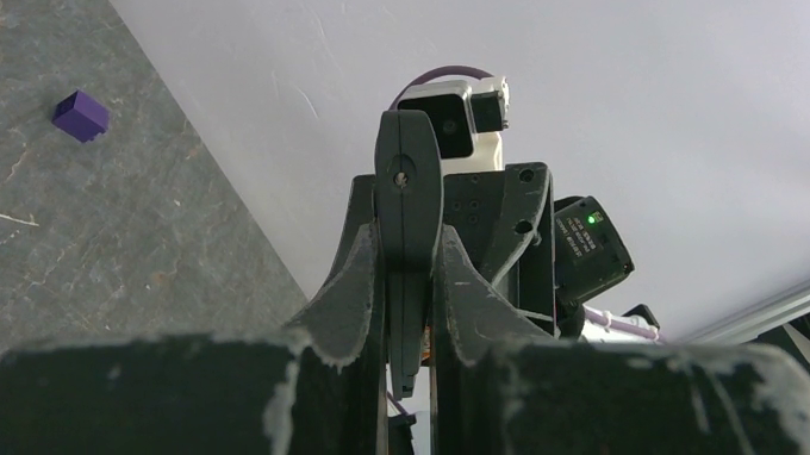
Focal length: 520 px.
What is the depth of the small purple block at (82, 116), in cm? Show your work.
True size ≈ 4.4 cm
Edges: (70, 135), (93, 100)
Size in the image = sqrt((93 - 70)^2 + (135 - 100)^2) = 42 px
Distance from the camera = focal length * true size / size in the image = 520 * 4.4 / 42 = 54.5 cm
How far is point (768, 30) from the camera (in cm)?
74.4
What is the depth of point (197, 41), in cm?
79.2
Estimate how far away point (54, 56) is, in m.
0.581
